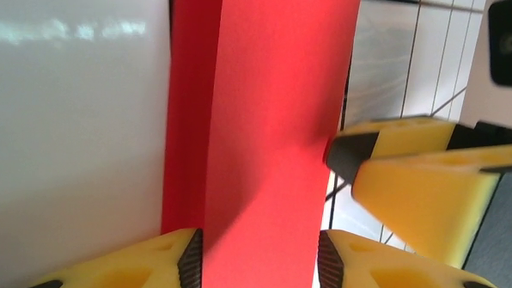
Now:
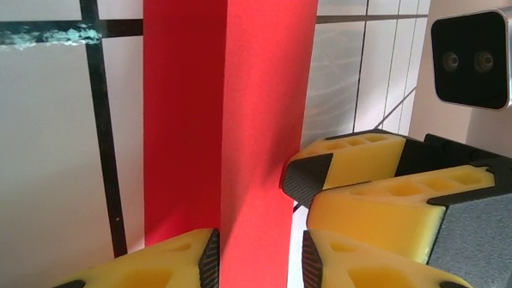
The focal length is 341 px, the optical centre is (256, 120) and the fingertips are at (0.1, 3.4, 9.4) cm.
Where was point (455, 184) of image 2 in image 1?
[511, 158]
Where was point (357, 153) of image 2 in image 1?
[405, 132]
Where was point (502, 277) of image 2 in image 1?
out of view
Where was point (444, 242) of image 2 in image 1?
[497, 212]
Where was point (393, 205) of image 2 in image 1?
[443, 173]
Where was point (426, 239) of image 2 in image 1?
[477, 207]
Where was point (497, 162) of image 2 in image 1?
out of view
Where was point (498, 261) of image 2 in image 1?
out of view
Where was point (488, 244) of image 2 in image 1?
out of view
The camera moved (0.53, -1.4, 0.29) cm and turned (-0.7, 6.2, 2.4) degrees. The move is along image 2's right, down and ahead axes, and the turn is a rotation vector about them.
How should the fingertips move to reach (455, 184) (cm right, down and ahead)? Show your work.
Same point in image 1: (511, 158)
Lens distortion: small
Without the rotation = (511, 158) rotated by (0.7, -6.2, -2.4) degrees = (459, 142)
Disparity in y = 142 - 184 = -42 px
Pixels from centre = 142 - 120 = 22 px
Depth = (focal length * move down - pixels from centre * move ahead) / disparity = (341 * (-1.4) - 22 * 0.29) / (-42) = (-477.4 - 6.38) / (-42) = -483.78 / (-42) = 11.5 cm
Right of the camera = (x - centre x) * depth / focal length = (455 - 256) * 11.5 / 341 = 6.7 cm
Down from the camera = (y - centre y) * depth / focal length = (184 - 120) * 11.5 / 341 = 2.2 cm
Offset = (right, down, depth) - fingertips = (6.7, 2.2, 11.5) - (0.1, 3.4, 9.4) = (6.6, -1.2, 2.1) cm
Between the fingers? no
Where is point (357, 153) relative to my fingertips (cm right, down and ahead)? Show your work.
Same point in image 1: (405, 132)
Lens distortion: small
Without the rotation = (405, 132) rotated by (0.7, -6.2, -2.4) degrees = (363, 122)
Disparity in y = 122 - 153 = -31 px
Pixels from centre = 122 - 120 = 2 px
Depth = (focal length * move down - pixels from centre * move ahead) / disparity = (341 * (-1.4) - 2 * 0.29) / (-31) = (-477.4 - 0.58) / (-31) = -477.98 / (-31) = 15.4 cm
Right of the camera = (x - centre x) * depth / focal length = (357 - 256) * 15.4 / 341 = 4.6 cm
Down from the camera = (y - centre y) * depth / focal length = (153 - 120) * 15.4 / 341 = 1.5 cm
Offset = (right, down, depth) - fingertips = (4.6, 1.5, 15.4) - (0.1, 3.4, 9.4) = (4.5, -1.9, 6.0) cm
Between the fingers? no
